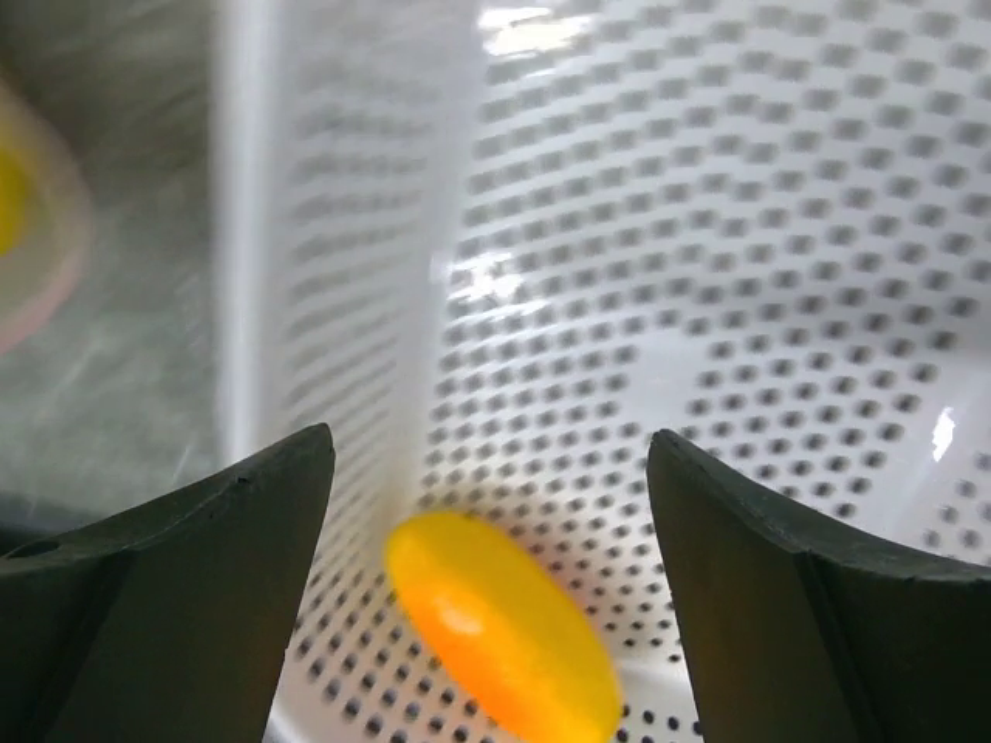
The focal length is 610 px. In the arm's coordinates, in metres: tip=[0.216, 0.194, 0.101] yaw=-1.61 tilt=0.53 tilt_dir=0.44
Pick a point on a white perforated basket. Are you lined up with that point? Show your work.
White perforated basket: pixel (531, 239)
Going straight down, the gripper lands at: (557, 326)
Error right in the picture ≈ -0.010 m
Error up in the picture ≈ 0.033 m
Picture right, in the arm's axes = (cos(yaw), sin(yaw)) = (cos(-1.61), sin(-1.61)) = (-0.039, -0.999)
Picture up, in the arm's axes = (-sin(yaw), cos(yaw)) = (0.999, -0.039)
Move = error right × picture right + error up × picture up = -0.010 × (-0.039, -0.999) + 0.033 × (0.999, -0.039) = (0.033, 0.009) m
Goal = tip + move = (0.216, 0.194) + (0.033, 0.009) = (0.249, 0.203) m
Distance to move = √(0.033² + 0.009²) = 0.034 m
Lined up (within 0.02 m)? 0.034 ≥ 0.02, so no
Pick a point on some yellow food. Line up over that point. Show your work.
Yellow food: pixel (507, 633)
Going straight down, the gripper lands at: (557, 326)
Error right in the picture ≈ -0.007 m
Error up in the picture ≈ -0.106 m
Picture right, in the arm's axes = (cos(yaw), sin(yaw)) = (cos(-1.61), sin(-1.61)) = (-0.039, -0.999)
Picture up, in the arm's axes = (-sin(yaw), cos(yaw)) = (0.999, -0.039)
Move = error right × picture right + error up × picture up = -0.007 × (-0.039, -0.999) + (-0.106) × (0.999, -0.039) = (-0.106, 0.011) m
Goal = tip + move = (0.216, 0.194) + (-0.106, 0.011) = (0.110, 0.205) m
Distance to move = √((-0.106)² + 0.011²) = 0.107 m
Lined up before moving (within 0.02 m)? 0.107 ≥ 0.02, so no
